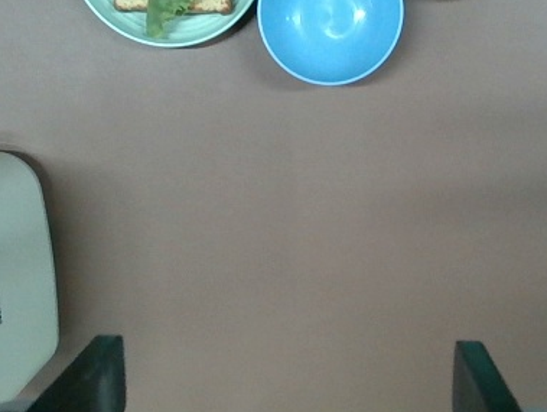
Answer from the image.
What's the distance from my viewpoint to the surface at 189,247?
A) 52.8 inches B) 5.5 inches C) 24.9 inches D) 11.7 inches
C
Say how far the surface at 134,298 is from the surface at 189,247.
A) 8.4 inches B) 5.4 inches C) 3.5 inches
C
The surface at 134,298 and the surface at 108,347: which is further from the camera?
A) the surface at 108,347 B) the surface at 134,298
B
How far off is the surface at 536,103 from whoever took this picture?
A) 21.8 inches B) 10.5 inches C) 94.2 inches D) 45.3 inches
A
Give me the depth of the surface at 224,179.
A) 23.9 inches B) 39.6 inches
A
Say whether the surface at 502,158 is located less than 10 inches from the camera that shot this.
A) Yes B) No
B
Determine whether the surface at 212,334 is positioned at a distance of less than 10 inches from the camera.
A) No B) Yes
A
